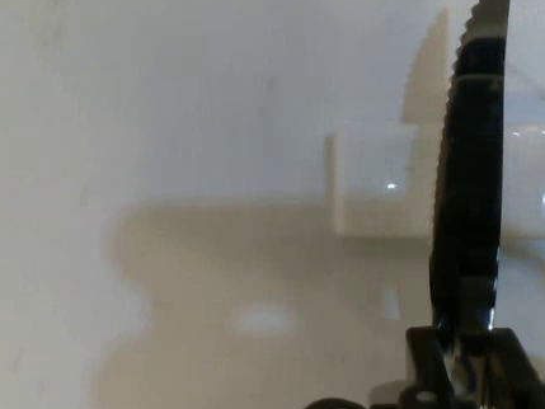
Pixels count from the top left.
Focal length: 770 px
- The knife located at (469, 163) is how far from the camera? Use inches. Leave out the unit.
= 6.2
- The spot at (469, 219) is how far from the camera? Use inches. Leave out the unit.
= 6.4
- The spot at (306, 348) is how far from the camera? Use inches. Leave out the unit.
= 9.2
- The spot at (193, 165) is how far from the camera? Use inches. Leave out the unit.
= 9.4
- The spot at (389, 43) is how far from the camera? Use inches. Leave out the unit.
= 9.0
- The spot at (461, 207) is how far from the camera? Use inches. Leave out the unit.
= 6.3
